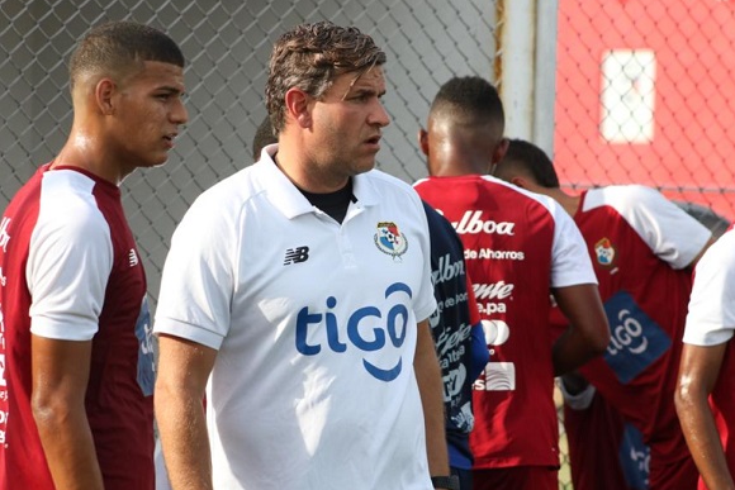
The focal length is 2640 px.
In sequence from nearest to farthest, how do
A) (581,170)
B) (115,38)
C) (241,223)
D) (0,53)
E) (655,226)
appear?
(241,223)
(115,38)
(655,226)
(0,53)
(581,170)

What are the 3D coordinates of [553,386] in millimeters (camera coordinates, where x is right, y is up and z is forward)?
(642, -491, 9140)

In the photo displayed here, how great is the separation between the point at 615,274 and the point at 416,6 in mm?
2800

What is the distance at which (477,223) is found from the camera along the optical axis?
8.67 meters

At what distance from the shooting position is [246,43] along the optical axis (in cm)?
1274

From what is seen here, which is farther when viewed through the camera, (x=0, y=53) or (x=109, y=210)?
(x=0, y=53)

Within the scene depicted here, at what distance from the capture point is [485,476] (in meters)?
8.84

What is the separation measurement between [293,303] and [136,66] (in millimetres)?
1520

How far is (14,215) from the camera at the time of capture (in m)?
6.24

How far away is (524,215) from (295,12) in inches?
171

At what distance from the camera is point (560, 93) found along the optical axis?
26.1 metres

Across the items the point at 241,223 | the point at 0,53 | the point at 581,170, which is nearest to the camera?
the point at 241,223

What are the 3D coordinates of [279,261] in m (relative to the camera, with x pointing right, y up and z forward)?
(-0.18, -0.03, 5.52)

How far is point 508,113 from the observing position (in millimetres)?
11430

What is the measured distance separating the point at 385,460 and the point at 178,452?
0.53 m

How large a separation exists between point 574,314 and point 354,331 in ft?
11.0

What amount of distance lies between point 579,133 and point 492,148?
15428 millimetres

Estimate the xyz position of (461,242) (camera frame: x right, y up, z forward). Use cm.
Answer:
(29, 1, 801)

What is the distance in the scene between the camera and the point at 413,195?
6266 millimetres

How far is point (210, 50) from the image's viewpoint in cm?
1274

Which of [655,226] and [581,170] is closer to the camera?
[655,226]

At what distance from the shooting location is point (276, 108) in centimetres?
593

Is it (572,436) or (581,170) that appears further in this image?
(581,170)
